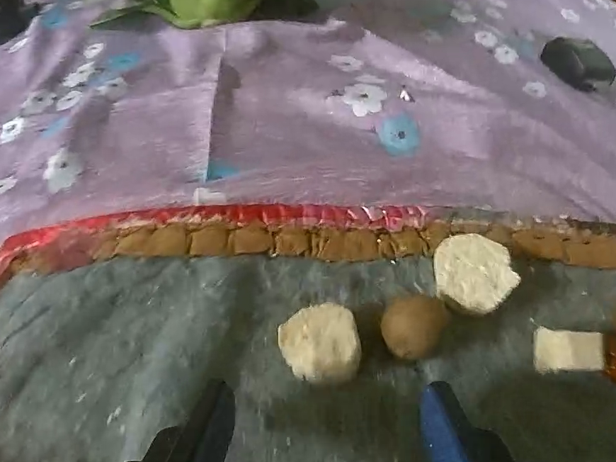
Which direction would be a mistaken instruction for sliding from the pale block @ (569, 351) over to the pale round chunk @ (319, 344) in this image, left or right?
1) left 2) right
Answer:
2
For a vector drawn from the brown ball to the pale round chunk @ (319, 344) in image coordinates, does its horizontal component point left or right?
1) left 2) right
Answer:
1
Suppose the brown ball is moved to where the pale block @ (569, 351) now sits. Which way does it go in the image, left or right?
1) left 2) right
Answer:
2
